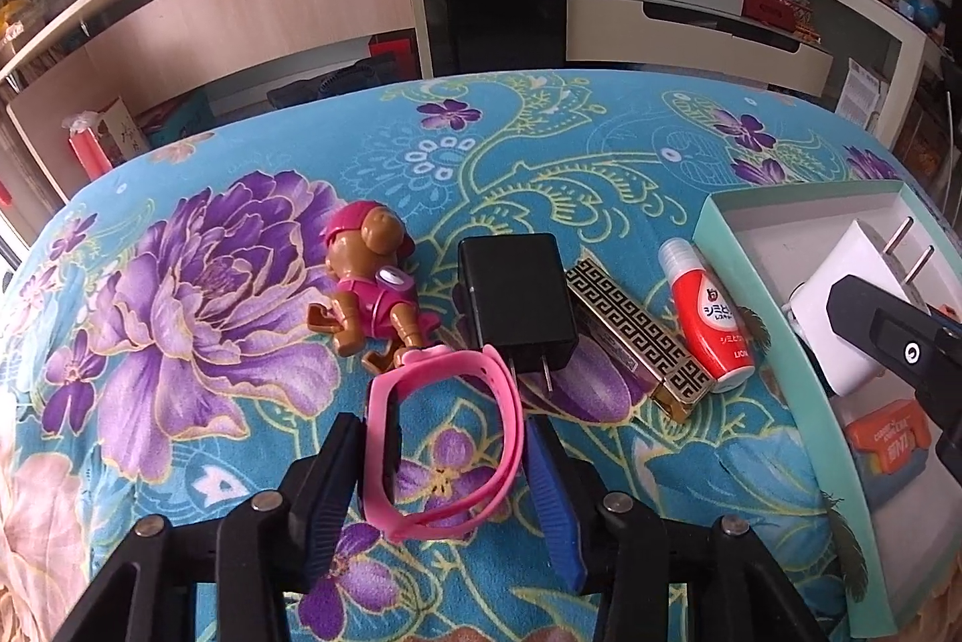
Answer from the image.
Prompt: Scanning the image from left to right, is the red-and-white bottle at (706, 315) passed before the black adapter?
A. yes
B. no
Response: B. no

Prompt: Tap the red-and-white bottle at (706, 315) on its left side, camera view. Does the red-and-white bottle at (706, 315) end up farther or closer, relative to the pink wristband?
A. farther
B. closer
Response: A. farther

